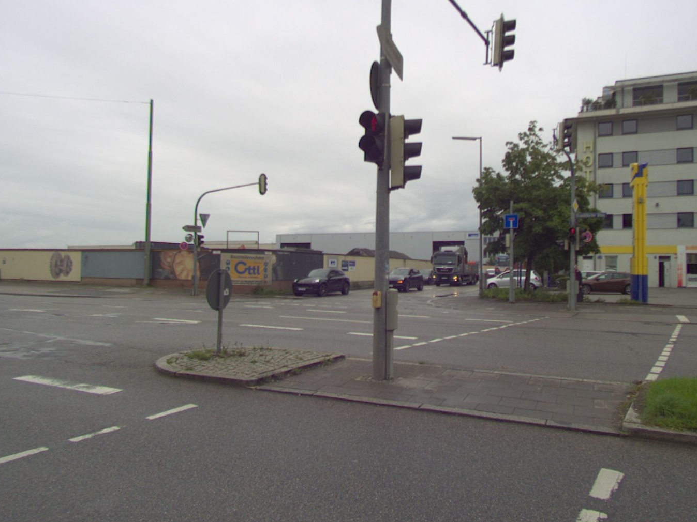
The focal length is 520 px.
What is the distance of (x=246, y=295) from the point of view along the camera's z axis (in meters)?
29.7

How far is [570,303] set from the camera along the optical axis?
67.6 feet

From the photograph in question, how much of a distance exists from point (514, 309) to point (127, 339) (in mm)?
15601

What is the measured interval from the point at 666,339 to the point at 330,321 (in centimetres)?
821

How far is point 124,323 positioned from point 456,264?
3778 centimetres

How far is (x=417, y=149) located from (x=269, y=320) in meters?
9.27

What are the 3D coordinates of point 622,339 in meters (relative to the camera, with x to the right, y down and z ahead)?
(6.10, 1.69, 11.36)

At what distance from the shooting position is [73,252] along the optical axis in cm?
3513

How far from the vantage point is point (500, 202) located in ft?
80.6

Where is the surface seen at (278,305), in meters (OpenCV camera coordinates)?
(-2.98, 1.83, 22.04)

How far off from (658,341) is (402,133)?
818cm

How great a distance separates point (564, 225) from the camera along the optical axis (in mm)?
22243

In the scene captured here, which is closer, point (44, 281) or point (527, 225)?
point (527, 225)

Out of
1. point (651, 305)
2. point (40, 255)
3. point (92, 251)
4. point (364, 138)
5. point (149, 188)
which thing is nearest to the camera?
point (364, 138)

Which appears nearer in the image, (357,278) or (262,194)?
(262,194)

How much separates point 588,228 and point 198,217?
19059mm

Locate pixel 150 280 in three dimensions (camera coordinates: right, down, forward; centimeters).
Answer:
(-1222, 115, 3227)

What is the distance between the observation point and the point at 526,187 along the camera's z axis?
23.3 m

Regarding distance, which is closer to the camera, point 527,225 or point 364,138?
point 364,138

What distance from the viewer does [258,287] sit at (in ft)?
98.9

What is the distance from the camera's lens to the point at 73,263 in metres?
35.2

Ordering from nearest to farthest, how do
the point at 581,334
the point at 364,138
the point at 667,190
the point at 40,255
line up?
the point at 364,138, the point at 581,334, the point at 40,255, the point at 667,190

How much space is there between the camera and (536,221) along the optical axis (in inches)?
901
